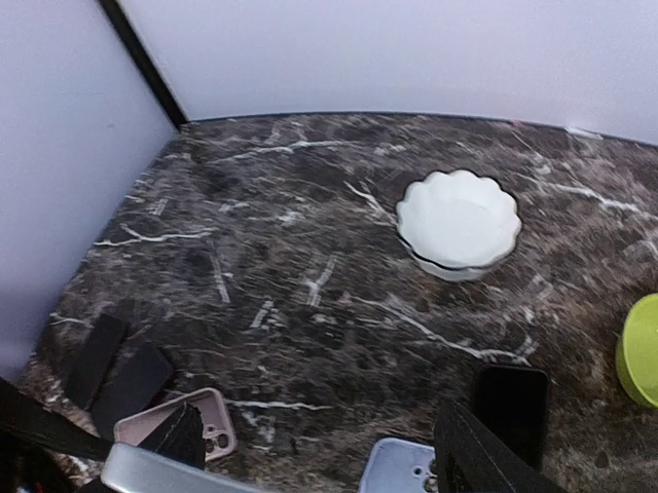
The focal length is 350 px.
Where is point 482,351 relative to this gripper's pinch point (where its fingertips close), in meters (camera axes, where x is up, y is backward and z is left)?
(-0.049, -0.214, -0.158)

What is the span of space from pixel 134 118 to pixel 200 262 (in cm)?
45.6

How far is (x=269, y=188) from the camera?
525mm

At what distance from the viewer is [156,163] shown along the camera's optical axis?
2.242 feet

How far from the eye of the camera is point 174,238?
52.1cm

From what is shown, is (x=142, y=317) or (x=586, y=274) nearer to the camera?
(x=586, y=274)

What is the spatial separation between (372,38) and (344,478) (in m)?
0.583

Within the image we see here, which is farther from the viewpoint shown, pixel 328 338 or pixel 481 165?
pixel 481 165

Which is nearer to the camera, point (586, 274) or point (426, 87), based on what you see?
point (586, 274)

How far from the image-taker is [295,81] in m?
0.607

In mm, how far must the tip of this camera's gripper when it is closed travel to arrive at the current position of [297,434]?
251

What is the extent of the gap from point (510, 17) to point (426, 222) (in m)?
0.327

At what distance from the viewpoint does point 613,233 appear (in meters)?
0.328

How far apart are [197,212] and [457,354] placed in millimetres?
430

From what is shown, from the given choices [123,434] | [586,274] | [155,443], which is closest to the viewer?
[155,443]

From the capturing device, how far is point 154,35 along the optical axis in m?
0.598

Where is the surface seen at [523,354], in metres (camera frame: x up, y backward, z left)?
(-0.104, -0.292, -0.198)

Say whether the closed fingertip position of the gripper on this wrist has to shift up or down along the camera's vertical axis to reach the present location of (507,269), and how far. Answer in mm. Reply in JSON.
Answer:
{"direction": "up", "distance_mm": 28}

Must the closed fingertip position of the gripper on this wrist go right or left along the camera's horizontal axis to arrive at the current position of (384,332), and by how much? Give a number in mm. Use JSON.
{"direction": "right", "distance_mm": 65}

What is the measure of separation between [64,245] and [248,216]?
1.341 feet

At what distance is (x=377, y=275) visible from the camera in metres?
0.389

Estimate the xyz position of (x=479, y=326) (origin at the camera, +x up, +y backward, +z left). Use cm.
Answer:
(-7.9, -32.3, -16.0)

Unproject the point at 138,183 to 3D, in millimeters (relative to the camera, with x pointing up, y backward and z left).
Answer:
(133, -660, 376)

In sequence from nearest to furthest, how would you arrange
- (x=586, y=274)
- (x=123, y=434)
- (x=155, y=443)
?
(x=155, y=443) < (x=586, y=274) < (x=123, y=434)

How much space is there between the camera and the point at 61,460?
0.334 m

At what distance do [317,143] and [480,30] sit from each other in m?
0.317

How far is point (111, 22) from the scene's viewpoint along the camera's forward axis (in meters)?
0.560
